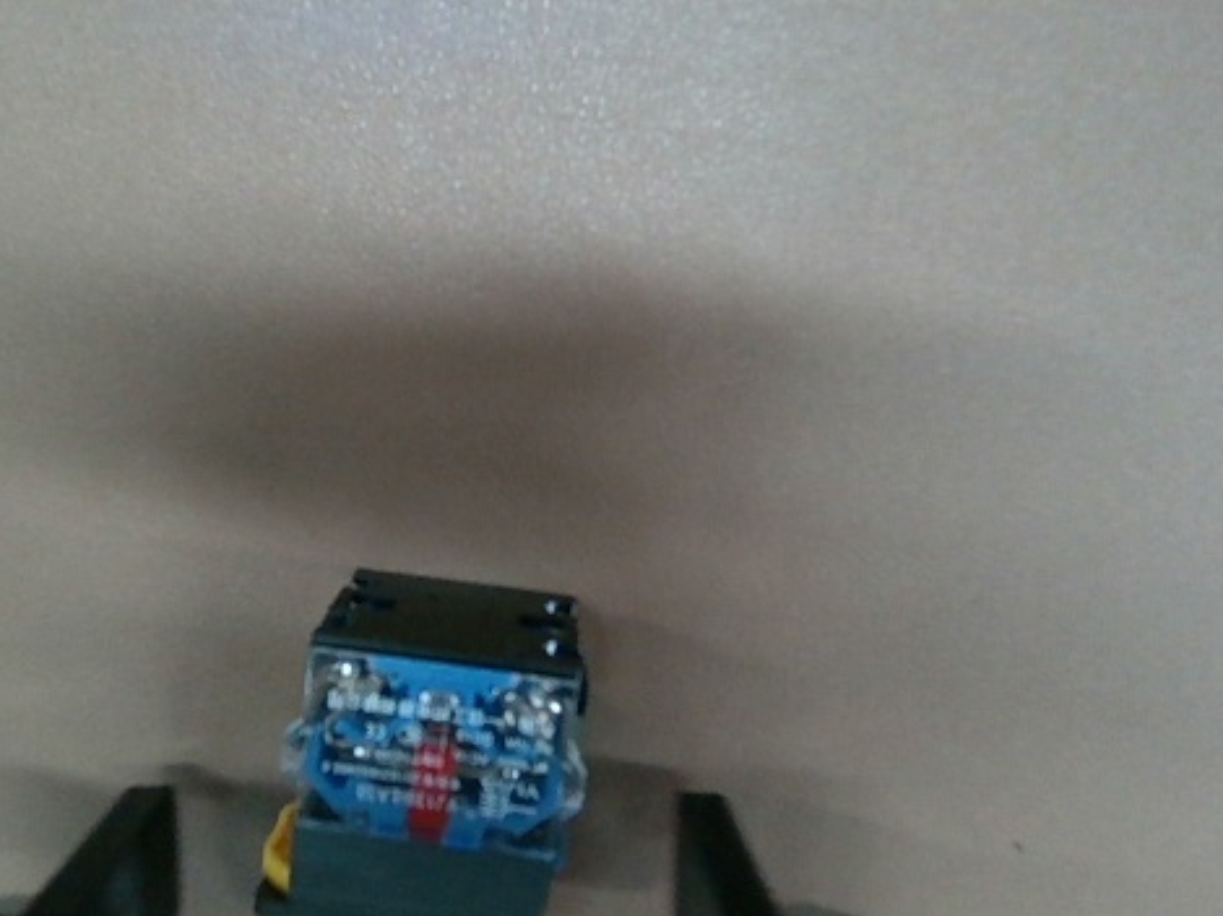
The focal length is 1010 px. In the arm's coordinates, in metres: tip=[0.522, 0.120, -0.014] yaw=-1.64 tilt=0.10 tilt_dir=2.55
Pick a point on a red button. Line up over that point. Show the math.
Red button: at (430, 787)
Going straight down, the gripper lands at: (434, 831)
Error right in the image ~ 0.004 m
Error up in the image ~ 0.027 m
Image right, in the arm's axes = (cos(yaw), sin(yaw)) = (cos(-1.64), sin(-1.64)) = (-0.069, -0.998)
Image up, in the arm's axes = (-sin(yaw), cos(yaw)) = (0.998, -0.069)
Move = error right * image right + error up * image up = 0.004 * (-0.069, -0.998) + 0.027 * (0.998, -0.069) = (0.027, -0.006) m
Goal = tip + move = (0.522, 0.120) + (0.027, -0.006) = (0.549, 0.114) m
Distance to move = sqrt(0.027**2 + (-0.006)**2) = 0.028 m
Lined up to begin with (within 0.02 m)? 0.028 >= 0.02, so no
